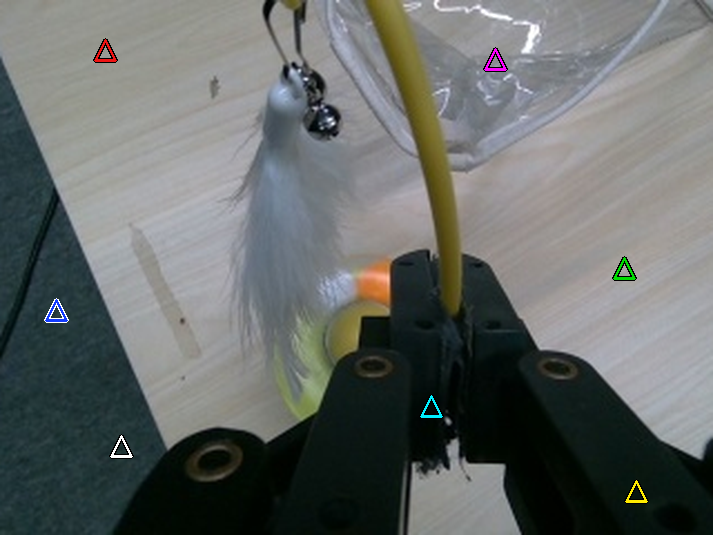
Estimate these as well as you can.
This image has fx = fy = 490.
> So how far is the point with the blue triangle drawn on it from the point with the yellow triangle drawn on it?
105.3 cm
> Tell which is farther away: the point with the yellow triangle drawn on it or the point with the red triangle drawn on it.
The point with the red triangle drawn on it
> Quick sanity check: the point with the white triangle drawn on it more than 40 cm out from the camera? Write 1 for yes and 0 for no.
1
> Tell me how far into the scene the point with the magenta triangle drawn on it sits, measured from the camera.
32.6 cm
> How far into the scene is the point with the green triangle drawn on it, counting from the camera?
29.1 cm
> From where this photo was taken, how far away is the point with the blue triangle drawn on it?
92.8 cm
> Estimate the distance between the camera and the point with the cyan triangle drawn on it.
8.5 cm
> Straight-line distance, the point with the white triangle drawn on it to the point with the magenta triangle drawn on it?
87.3 cm
